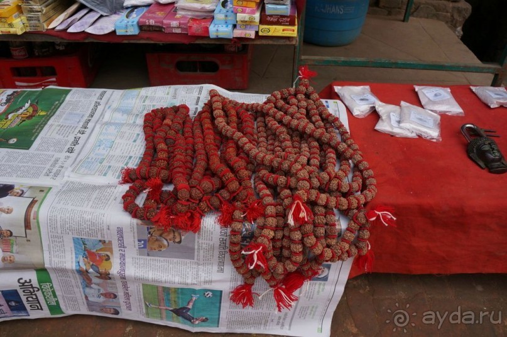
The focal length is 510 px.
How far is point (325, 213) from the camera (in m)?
1.12
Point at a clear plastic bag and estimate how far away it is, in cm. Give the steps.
Location: (438, 100)
Endpoints: (414, 88), (464, 113)
Size in pixels = √((464 - 414)² + (113 - 88)²) = 56 px
Actual size ≈ 16.1 cm
Distance = focal length × actual size / size in pixels = 510 × 16.1 / 56 = 146.6 cm
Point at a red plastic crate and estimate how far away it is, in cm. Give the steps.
Location: (200, 68)
Endpoints: (147, 67), (249, 68)
Size in pixels = √((249 - 147)² + (68 - 67)²) = 102 px
Actual size ≈ 38.8 cm
Distance = focal length × actual size / size in pixels = 510 × 38.8 / 102 = 194.0 cm
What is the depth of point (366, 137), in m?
1.35
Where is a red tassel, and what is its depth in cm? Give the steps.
Location: (382, 215)
Endpoints: (366, 212), (395, 218)
Size in pixels = √((395 - 366)² + (218 - 212)²) = 30 px
Actual size ≈ 6.5 cm
Distance = focal length × actual size / size in pixels = 510 × 6.5 / 30 = 110.5 cm
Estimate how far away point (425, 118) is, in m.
1.38
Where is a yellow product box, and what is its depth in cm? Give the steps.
Location: (278, 31)
Endpoints: (259, 30), (297, 31)
Size in pixels = √((297 - 259)² + (31 - 30)²) = 38 px
Actual size ≈ 12.4 cm
Distance = focal length × actual size / size in pixels = 510 × 12.4 / 38 = 166.4 cm
